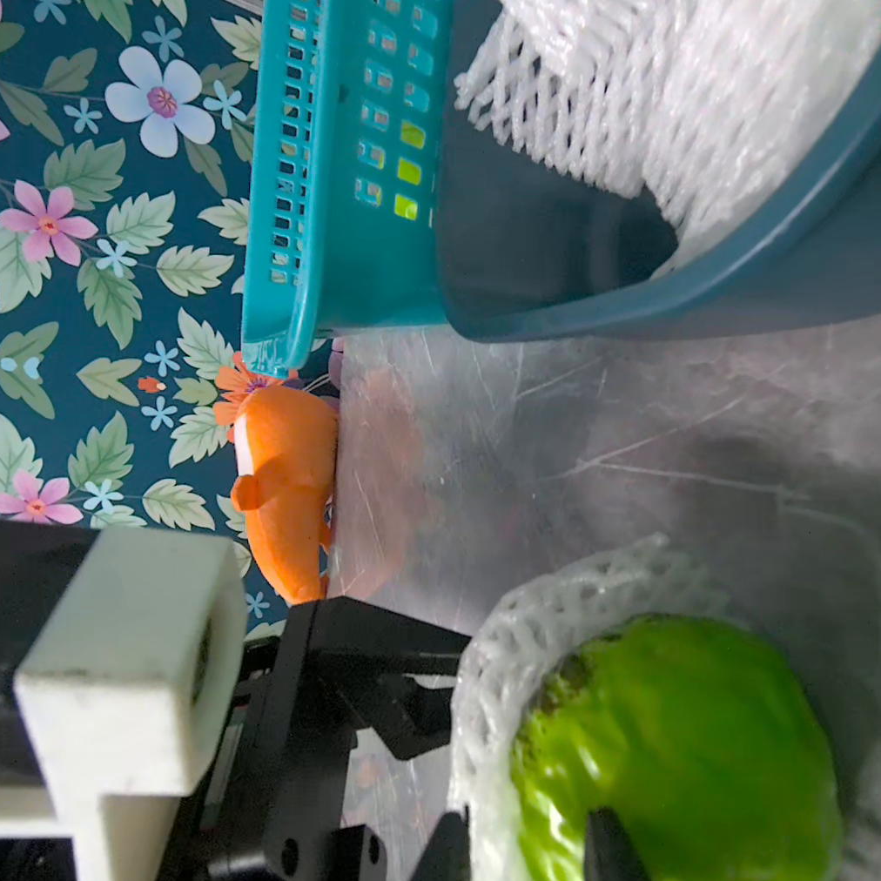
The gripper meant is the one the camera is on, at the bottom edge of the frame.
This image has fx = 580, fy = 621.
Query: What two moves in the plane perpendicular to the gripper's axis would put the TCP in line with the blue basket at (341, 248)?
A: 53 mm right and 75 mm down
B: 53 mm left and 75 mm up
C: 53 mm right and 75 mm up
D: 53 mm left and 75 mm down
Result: B
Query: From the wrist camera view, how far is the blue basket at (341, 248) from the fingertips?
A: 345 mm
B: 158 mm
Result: B
